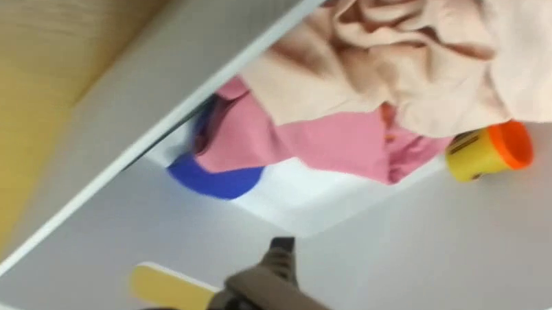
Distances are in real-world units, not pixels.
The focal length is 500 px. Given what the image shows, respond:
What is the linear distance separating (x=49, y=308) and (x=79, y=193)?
14.6 centimetres

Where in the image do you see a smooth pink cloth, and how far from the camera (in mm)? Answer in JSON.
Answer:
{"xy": [336, 142], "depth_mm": 387}

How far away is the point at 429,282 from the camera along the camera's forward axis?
407 mm

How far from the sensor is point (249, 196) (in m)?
0.498

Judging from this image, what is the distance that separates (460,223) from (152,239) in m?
0.259

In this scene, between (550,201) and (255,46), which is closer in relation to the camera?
(255,46)

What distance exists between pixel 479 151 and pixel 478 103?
0.074 metres

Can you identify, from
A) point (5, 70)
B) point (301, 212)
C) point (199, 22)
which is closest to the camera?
point (199, 22)

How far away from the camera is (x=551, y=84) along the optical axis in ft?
0.942

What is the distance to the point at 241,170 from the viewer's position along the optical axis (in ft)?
1.410

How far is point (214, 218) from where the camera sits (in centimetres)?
48.5

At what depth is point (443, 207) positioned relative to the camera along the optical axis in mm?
431

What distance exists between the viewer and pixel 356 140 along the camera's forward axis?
387 mm

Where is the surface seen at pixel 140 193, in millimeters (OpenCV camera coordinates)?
(-114, 33, 445)

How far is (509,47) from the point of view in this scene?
261 millimetres

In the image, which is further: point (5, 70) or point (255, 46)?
point (5, 70)

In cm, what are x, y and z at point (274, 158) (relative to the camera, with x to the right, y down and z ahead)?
(-0.1, 0.3, 38.7)

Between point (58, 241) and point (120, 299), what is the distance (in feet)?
0.199
